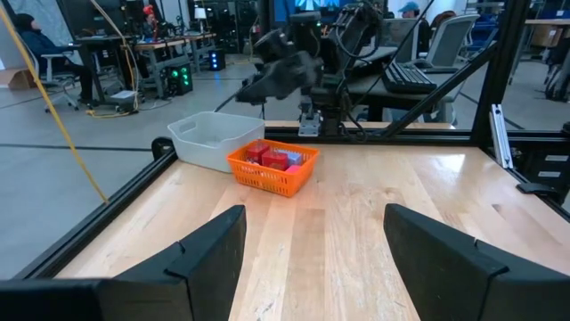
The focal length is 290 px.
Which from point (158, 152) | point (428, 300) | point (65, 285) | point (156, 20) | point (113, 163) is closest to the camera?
point (65, 285)

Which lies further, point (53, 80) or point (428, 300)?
point (53, 80)

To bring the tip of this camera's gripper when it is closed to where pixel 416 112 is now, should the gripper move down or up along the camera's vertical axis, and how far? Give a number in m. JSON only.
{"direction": "up", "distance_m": 0.138}

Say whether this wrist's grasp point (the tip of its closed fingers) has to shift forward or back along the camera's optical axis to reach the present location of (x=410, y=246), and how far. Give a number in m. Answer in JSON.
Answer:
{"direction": "back", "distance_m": 0.023}

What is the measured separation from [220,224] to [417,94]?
36.71 inches

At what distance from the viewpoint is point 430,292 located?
78 mm

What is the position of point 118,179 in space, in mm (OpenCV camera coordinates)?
(-1355, 129, 2291)

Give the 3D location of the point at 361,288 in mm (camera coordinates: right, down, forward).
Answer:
(88, 148, 341)

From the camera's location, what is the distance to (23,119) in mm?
3874

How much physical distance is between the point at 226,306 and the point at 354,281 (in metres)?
0.303

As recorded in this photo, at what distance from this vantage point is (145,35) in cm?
410.6

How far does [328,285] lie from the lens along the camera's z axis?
347mm

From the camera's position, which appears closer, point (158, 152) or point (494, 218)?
point (494, 218)

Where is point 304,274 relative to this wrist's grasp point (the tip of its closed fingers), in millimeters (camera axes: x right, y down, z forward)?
(11, 121, 255)

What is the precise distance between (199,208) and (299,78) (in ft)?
0.933

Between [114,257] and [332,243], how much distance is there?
0.307 metres

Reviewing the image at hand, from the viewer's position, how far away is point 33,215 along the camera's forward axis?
1.888m

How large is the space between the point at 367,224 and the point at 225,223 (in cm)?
39.5

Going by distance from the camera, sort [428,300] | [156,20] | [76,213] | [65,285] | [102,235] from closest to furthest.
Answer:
[65,285] < [428,300] < [102,235] < [76,213] < [156,20]

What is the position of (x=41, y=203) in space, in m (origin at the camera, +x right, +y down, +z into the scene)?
(-1.731, 0.283, 2.008)

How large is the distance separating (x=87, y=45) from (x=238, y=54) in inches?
107.53

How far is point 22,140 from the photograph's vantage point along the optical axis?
315.8 cm

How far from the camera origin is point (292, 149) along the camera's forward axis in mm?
585

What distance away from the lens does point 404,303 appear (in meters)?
0.321

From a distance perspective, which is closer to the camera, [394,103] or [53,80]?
[394,103]

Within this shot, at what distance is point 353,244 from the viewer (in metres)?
0.409

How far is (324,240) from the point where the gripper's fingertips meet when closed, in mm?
325
